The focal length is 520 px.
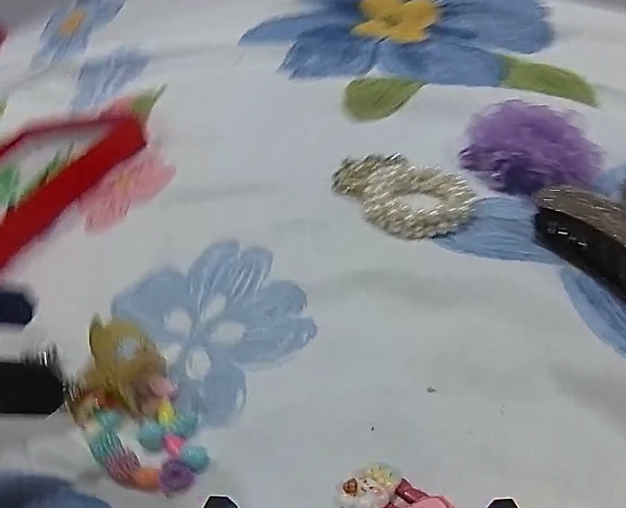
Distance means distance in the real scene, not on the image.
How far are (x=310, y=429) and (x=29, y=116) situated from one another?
0.549 meters

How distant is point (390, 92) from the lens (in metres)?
0.357

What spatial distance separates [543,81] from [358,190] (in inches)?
7.91

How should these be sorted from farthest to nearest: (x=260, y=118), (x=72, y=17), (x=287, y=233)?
(x=72, y=17)
(x=260, y=118)
(x=287, y=233)

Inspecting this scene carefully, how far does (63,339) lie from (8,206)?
22.6 cm

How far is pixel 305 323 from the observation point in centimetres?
22.2

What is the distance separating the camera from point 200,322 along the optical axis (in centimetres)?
23.6

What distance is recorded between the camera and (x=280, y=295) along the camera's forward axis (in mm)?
237

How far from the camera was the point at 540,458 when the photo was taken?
0.510ft

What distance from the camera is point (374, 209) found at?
268mm

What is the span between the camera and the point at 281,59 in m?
0.444

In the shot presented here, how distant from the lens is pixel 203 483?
0.563 ft

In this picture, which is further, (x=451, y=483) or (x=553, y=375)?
(x=553, y=375)

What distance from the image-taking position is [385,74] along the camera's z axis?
397 millimetres

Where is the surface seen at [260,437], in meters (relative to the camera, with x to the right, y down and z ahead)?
(-0.021, 0.068, 0.184)

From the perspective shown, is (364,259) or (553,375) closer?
(553,375)

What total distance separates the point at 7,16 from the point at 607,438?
89.8 centimetres

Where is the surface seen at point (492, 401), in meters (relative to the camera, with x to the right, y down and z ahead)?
(0.066, 0.053, 0.177)

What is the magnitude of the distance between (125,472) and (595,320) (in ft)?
0.651

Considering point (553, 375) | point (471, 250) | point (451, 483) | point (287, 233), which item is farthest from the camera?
point (287, 233)

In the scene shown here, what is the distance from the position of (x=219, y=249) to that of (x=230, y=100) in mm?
181

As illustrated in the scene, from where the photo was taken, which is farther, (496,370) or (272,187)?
(272,187)

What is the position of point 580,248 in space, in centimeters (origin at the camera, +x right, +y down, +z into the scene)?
(12.3, -0.8, 21.8)
